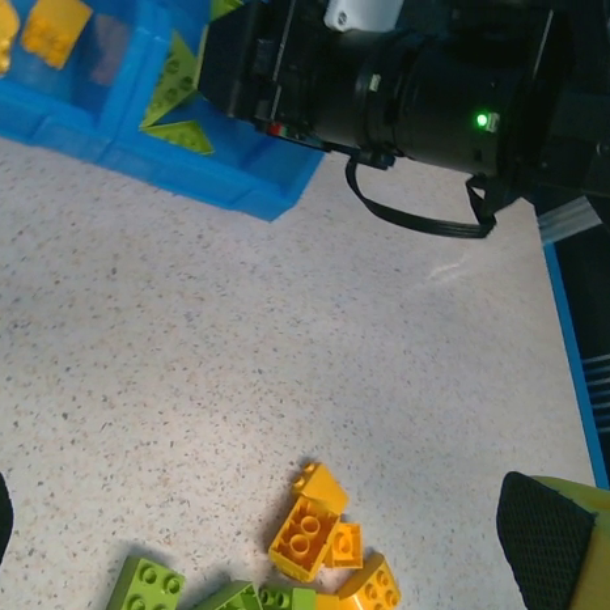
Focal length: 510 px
1. In a mirror-image copy of this picture, where would the orange lego at x=297, y=550 be relative to the green brick at x=147, y=592: right or left? Return JSON.
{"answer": "left"}
2. If objects are stored in an array ordered by image column, with index 0 at the left, which gets index 0: the orange lego at x=297, y=550 or the green brick at x=147, y=592? Return JSON.
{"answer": "the green brick"}
